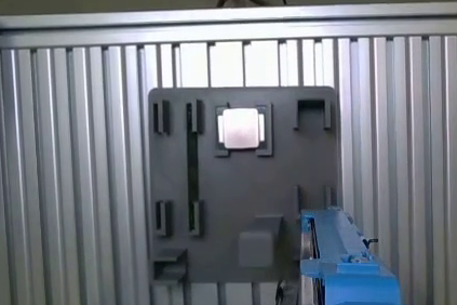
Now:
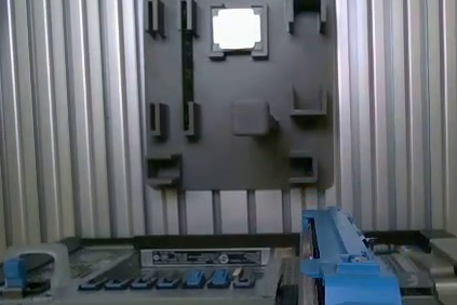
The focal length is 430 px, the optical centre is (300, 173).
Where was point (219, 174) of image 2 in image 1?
[224, 269]
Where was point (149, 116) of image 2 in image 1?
[155, 214]
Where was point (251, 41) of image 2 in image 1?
[255, 140]
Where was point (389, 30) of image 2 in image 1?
[392, 124]
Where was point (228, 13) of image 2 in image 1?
[233, 113]
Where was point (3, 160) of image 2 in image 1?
[11, 256]
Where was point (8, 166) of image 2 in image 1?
[15, 261]
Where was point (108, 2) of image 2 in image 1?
[113, 98]
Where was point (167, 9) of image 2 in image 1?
[173, 107]
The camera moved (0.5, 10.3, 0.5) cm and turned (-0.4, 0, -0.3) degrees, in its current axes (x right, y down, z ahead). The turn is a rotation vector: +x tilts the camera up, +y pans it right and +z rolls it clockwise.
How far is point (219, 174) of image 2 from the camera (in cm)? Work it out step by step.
Same point in image 1: (224, 269)
Lens distortion: small
With the camera's turn undone = (224, 269) rotated by (0.4, 0, 0.3) degrees = (224, 265)
Disparity in y = 265 - 174 = 91 px
Pixels from centre = 265 - 173 = 92 px
Depth = (focal length * move down - pixels from centre * move ahead) / disparity = (430 * 10.3 - 92 * 0.5) / 91 = (4429 - 46) / 91 = 4383 / 91 = 48.2 cm
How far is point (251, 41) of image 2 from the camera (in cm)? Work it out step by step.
Same point in image 1: (255, 140)
Lens distortion: small
With the camera's turn undone = (255, 140) rotated by (0.4, 0, 0.3) degrees = (255, 137)
Disparity in y = 137 - 41 = 96 px
Pixels from centre = 137 - 173 = -36 px
Depth = (focal length * move down - pixels from centre * move ahead) / disparity = (430 * 10.3 - (-36) * 0.5) / 96 = (4429 - (-18)) / 96 = 4447 / 96 = 46.3 cm
